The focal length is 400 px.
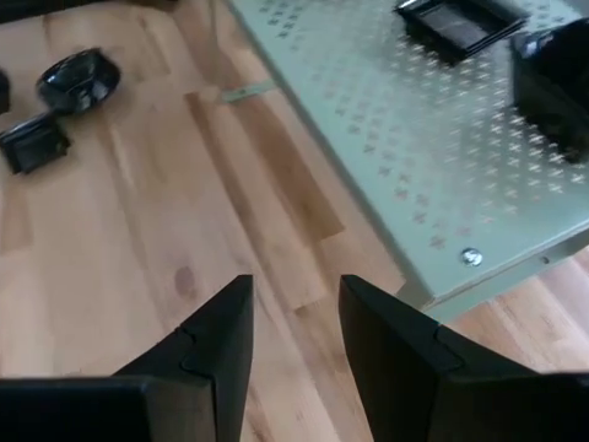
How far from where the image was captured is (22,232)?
0.348 m

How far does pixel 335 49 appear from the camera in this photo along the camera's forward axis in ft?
0.887

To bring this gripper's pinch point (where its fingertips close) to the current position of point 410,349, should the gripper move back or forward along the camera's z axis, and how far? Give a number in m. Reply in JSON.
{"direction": "back", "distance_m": 0.043}

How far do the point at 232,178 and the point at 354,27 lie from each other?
0.181 m

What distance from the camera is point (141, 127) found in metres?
0.422

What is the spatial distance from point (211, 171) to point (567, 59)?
29.4 cm

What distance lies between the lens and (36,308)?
0.315 metres

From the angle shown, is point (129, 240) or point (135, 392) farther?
point (129, 240)

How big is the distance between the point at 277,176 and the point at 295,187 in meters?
0.022

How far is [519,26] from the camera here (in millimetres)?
265

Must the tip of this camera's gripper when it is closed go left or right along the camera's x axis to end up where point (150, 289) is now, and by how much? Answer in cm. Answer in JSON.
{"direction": "left", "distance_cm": 12.6}

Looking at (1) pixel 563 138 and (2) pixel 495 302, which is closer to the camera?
(1) pixel 563 138

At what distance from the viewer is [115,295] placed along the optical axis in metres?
0.327

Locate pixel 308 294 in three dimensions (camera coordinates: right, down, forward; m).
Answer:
(0.011, 0.063, 0.342)

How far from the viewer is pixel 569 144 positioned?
22.4cm

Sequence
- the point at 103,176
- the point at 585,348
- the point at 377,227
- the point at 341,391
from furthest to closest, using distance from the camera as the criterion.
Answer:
the point at 103,176, the point at 585,348, the point at 341,391, the point at 377,227

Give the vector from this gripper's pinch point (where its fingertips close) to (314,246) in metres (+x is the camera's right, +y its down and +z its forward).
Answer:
(0.016, 0.004, 0.256)

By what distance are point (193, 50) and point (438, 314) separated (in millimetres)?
412

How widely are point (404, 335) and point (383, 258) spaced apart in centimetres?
30.1

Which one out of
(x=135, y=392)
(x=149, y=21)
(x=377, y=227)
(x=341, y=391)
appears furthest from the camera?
(x=149, y=21)

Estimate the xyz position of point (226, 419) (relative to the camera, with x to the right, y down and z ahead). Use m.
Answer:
(-0.012, 0.034, 0.068)

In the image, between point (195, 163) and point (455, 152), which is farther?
point (195, 163)

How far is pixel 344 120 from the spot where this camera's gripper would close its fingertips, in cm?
15.3

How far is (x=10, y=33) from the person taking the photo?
1.597 feet

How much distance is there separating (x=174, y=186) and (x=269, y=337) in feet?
0.574

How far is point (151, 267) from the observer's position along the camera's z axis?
0.342 metres

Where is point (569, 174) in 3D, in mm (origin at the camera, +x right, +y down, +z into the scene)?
(152, -26, 231)
